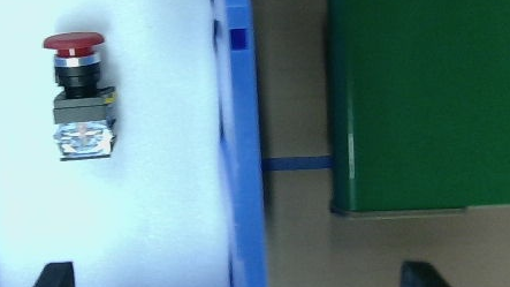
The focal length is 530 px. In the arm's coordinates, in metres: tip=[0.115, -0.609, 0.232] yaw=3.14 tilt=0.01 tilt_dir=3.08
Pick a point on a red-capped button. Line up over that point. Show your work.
Red-capped button: pixel (71, 44)
Spot straight below the gripper: (217, 131)
Gap right in the picture ≈ -0.087 m
Gap up in the picture ≈ 0.063 m
Picture right, in the arm's axes = (cos(yaw), sin(yaw)) = (cos(3.14), sin(3.14)) = (-1.000, 0.002)
Picture up, in the arm's axes = (-sin(yaw), cos(yaw)) = (-0.002, -1.000)
Move = gap right × picture right + gap up × picture up = -0.087 × (-1.000, 0.002) + 0.063 × (-0.002, -1.000) = (0.087, -0.063) m
New position = tip + move = (0.115, -0.609) + (0.087, -0.063) = (0.202, -0.672) m
Length of the move = √(0.087² + (-0.063)²) = 0.107 m
Lined up before the move (within 0.02 m)? 0.107 ≥ 0.02, so no
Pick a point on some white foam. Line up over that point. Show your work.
White foam: pixel (137, 217)
Spot straight below the gripper: (217, 131)
Gap right in the picture ≈ -0.057 m
Gap up in the picture ≈ -0.060 m
Picture right, in the arm's axes = (cos(yaw), sin(yaw)) = (cos(3.14), sin(3.14)) = (-1.000, 0.002)
Picture up, in the arm's axes = (-sin(yaw), cos(yaw)) = (-0.002, -1.000)
Move = gap right × picture right + gap up × picture up = -0.057 × (-1.000, 0.002) + (-0.060) × (-0.002, -1.000) = (0.057, 0.060) m
New position = tip + move = (0.115, -0.609) + (0.057, 0.060) = (0.172, -0.549) m
Length of the move = √(0.057² + 0.060²) = 0.083 m
Lined up before the move (within 0.02 m)? 0.083 ≥ 0.02, so no
